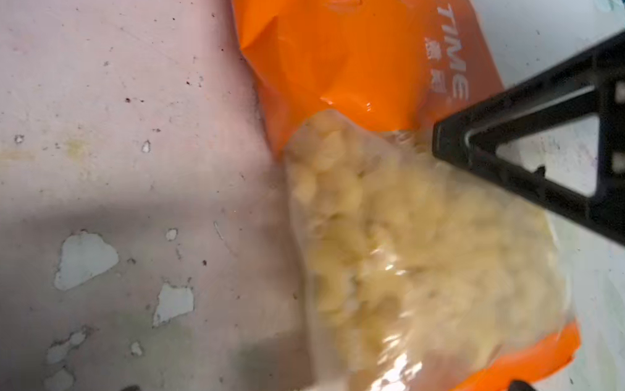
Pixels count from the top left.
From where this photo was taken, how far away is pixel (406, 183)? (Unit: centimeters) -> 16.3 centimeters.
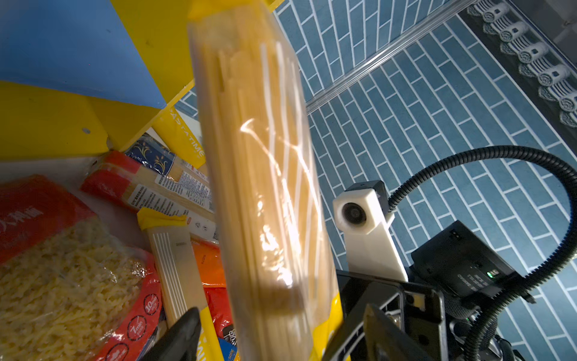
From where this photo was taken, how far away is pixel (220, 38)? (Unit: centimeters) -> 6.7 centimeters.
